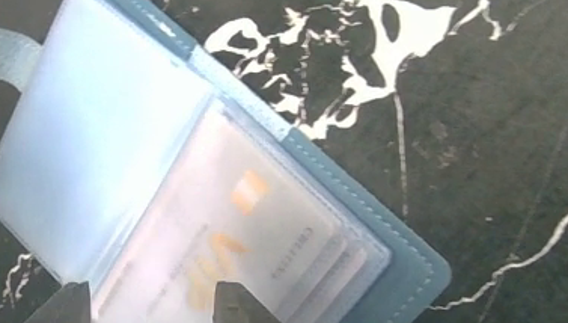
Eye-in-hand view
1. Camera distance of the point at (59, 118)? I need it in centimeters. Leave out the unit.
22.5
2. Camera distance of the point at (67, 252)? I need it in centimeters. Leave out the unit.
22.3
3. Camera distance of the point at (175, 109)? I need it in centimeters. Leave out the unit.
20.1
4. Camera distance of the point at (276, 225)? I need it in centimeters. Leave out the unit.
17.9
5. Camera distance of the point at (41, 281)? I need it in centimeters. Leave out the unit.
24.9
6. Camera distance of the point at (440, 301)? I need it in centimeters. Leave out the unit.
16.9
